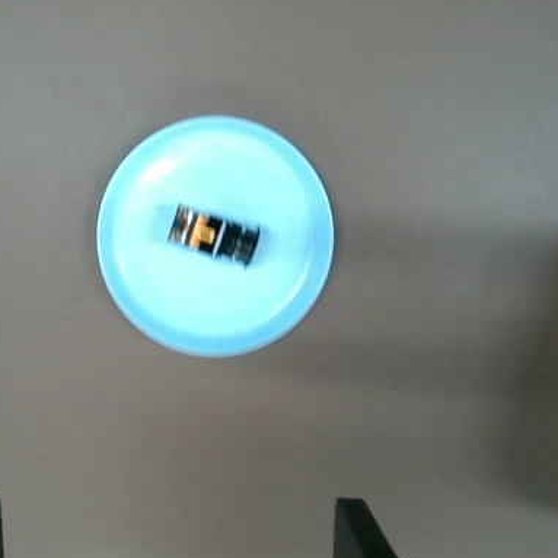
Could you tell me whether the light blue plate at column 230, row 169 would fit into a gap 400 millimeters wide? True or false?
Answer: true
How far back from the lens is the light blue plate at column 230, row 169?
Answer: Roughly 442 millimeters from the viewpoint.
